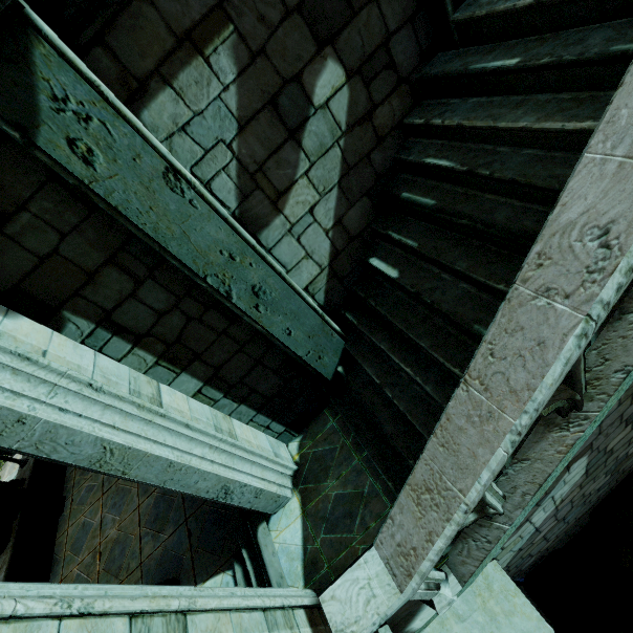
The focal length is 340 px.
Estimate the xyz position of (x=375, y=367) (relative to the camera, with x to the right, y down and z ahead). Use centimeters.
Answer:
(70, 60, 395)

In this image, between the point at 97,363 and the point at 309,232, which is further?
the point at 309,232

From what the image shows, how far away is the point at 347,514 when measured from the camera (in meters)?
3.87

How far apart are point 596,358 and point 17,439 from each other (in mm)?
4025

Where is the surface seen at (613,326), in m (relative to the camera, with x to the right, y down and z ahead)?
(1.90, 0.06, 2.15)

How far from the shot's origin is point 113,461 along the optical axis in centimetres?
284

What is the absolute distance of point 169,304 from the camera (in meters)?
3.37

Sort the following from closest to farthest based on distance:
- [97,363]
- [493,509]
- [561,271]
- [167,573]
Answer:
1. [561,271]
2. [493,509]
3. [97,363]
4. [167,573]

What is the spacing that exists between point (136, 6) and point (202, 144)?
0.89 metres

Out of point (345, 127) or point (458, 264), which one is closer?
point (458, 264)

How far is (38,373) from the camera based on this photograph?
2412 millimetres

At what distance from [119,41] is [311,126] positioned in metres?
1.57

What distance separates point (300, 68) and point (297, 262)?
177cm

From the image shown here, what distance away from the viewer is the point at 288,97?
2952 mm

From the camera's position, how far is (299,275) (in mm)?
3879

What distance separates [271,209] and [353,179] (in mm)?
965

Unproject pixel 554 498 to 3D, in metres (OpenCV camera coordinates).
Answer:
(2.83, 2.16, 3.98)

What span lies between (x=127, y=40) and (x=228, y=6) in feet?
2.56

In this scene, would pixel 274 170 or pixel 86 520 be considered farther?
pixel 86 520

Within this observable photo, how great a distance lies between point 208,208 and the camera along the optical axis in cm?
287

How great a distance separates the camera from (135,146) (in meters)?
2.44

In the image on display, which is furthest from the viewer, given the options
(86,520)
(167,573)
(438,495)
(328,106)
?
(86,520)

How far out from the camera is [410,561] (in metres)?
2.14
